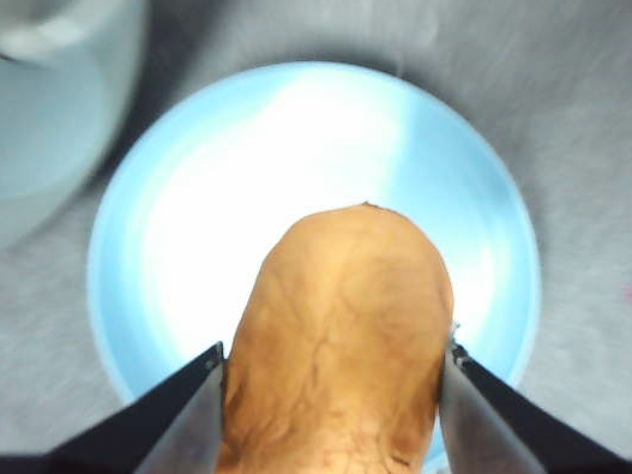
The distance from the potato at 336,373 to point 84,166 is 16.8cm.
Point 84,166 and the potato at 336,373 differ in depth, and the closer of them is the potato at 336,373.
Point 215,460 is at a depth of 11.5cm.
